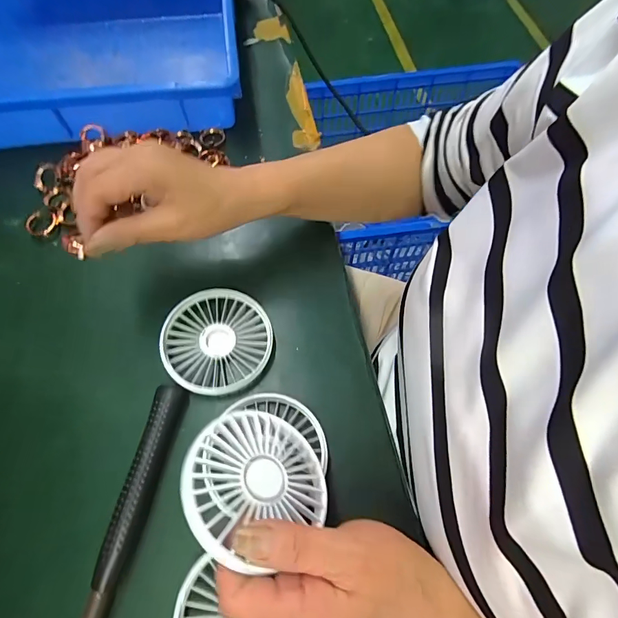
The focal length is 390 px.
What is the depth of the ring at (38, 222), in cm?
37.7
